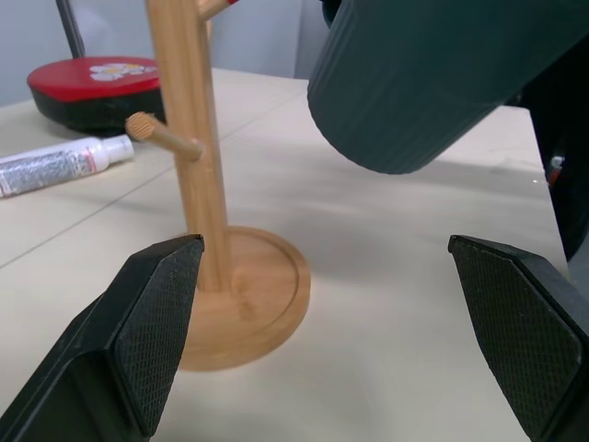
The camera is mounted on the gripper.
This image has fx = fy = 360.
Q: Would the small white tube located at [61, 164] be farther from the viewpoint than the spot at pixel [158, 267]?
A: yep
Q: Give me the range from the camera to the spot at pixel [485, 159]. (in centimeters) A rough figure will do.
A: about 45 cm
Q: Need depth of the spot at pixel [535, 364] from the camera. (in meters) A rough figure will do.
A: about 0.07 m
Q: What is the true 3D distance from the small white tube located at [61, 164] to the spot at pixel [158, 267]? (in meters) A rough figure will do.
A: about 0.36 m
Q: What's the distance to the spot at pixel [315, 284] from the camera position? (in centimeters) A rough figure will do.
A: about 26 cm
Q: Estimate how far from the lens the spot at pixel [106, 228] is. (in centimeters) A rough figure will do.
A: about 30 cm
